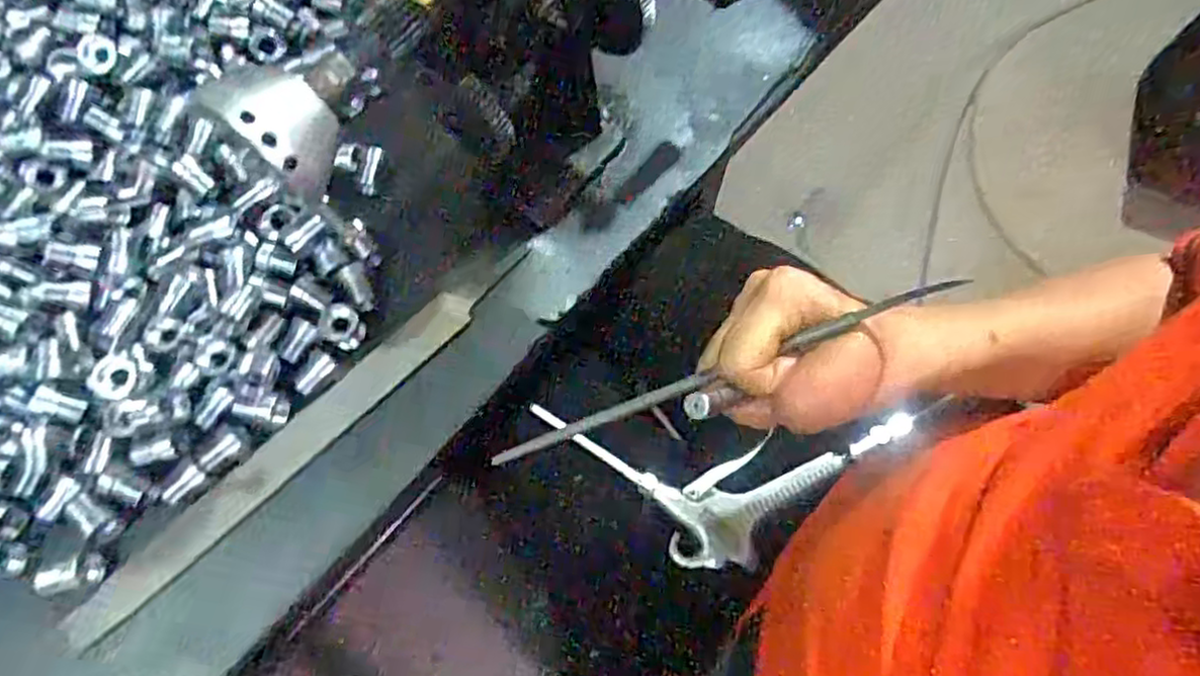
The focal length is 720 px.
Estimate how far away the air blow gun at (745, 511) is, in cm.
44.0
